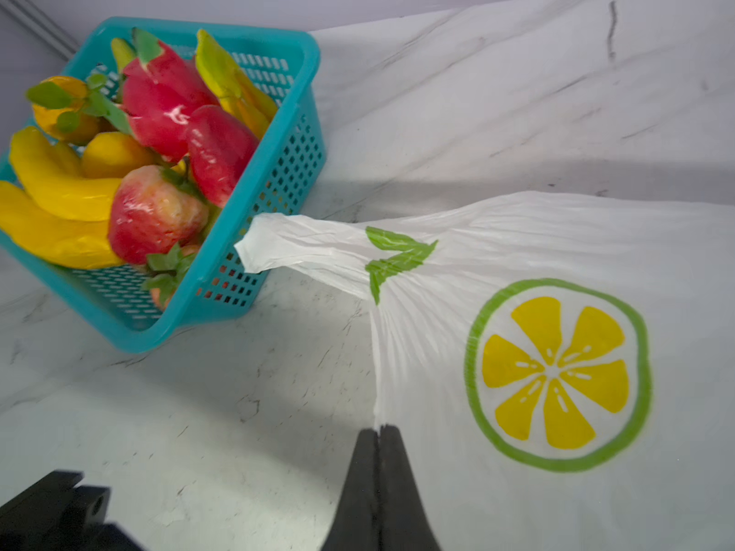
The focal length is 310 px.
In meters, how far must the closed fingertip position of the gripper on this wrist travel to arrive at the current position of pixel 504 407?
0.143

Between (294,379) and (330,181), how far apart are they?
0.189 metres

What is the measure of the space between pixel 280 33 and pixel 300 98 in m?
0.075

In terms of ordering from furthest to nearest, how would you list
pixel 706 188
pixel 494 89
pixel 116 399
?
pixel 116 399 > pixel 494 89 > pixel 706 188

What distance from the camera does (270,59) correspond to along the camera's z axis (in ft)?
0.911

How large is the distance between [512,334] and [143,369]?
36.8 cm

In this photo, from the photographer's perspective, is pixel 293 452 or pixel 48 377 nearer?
pixel 293 452

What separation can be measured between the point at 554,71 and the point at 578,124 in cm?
6.1

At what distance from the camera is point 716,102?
232 millimetres

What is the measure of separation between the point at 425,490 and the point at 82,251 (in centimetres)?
31.2

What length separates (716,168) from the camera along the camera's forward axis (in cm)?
22.0

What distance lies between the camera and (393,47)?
0.355 m

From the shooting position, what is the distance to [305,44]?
0.244 m

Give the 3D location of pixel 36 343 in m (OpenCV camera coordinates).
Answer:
(-0.424, 0.081, 0.409)

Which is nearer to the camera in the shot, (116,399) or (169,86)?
(169,86)

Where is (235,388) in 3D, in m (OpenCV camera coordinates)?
(-0.124, 0.100, 0.298)

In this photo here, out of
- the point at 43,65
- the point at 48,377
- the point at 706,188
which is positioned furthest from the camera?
the point at 43,65

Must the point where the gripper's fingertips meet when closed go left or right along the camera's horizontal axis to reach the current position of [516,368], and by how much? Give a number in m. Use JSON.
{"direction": "right", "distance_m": 0.098}

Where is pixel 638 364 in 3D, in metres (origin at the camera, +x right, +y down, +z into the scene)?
(0.167, 0.051, 0.187)

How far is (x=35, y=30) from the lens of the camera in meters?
0.539

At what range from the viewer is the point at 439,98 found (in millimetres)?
314

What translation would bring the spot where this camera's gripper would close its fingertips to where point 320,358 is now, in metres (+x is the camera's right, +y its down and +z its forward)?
(-0.043, 0.022, 0.184)

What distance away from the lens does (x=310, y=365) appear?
0.921 ft

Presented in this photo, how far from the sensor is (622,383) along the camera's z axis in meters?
0.187

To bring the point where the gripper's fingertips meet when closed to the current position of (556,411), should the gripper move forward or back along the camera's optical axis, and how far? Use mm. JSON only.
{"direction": "forward", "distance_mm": 98}

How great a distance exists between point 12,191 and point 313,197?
0.267m

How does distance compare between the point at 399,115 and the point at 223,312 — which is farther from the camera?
the point at 399,115
